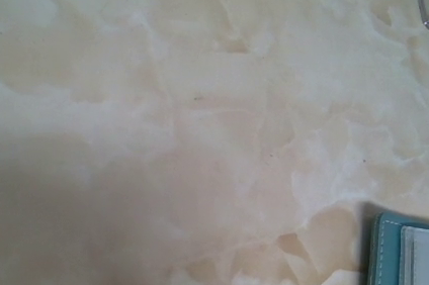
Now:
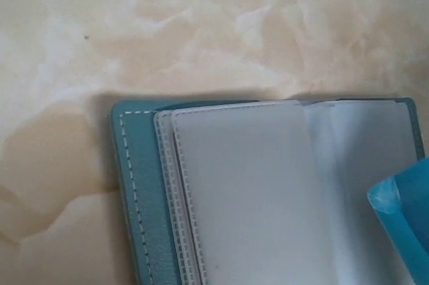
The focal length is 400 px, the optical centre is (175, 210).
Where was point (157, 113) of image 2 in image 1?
[404, 227]
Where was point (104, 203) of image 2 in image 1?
[354, 279]
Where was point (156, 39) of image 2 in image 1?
[400, 172]
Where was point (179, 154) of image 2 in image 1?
[413, 260]
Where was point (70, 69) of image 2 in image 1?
[352, 180]
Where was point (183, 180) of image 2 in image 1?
[412, 279]
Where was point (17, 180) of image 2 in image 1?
[312, 246]
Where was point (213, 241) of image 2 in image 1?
out of view
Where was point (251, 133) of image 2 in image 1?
out of view
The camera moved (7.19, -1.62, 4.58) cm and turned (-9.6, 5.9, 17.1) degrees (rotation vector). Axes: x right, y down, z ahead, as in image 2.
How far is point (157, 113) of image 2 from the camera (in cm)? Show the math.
In image 1: (404, 227)
Lens distortion: small
Without the rotation = (404, 227) rotated by (9.6, -5.9, -17.1) degrees = (342, 101)
Parallax in x = 342 - 157 = 185 px
Pixels from centre = 342 - 175 = 167 px
Depth = (focal length × move right - pixels from centre × move ahead) / parallax = (400 × 7.19 - 167 × 4.58) / 185 = (2876 - 764.86) / 185 = 2111.14 / 185 = 11.4 cm
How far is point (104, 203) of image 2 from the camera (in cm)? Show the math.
In image 1: (354, 279)
Lens distortion: small
Without the rotation = (354, 279) rotated by (9.6, -5.9, -17.1) degrees = (308, 164)
Parallax in x = 308 - 104 = 204 px
Pixels from centre = 308 - 175 = 133 px
Depth = (focal length × move right - pixels from centre × move ahead) / parallax = (400 × 7.19 - 133 × 4.58) / 204 = (2876 - 609.14) / 204 = 2266.86 / 204 = 11.1 cm
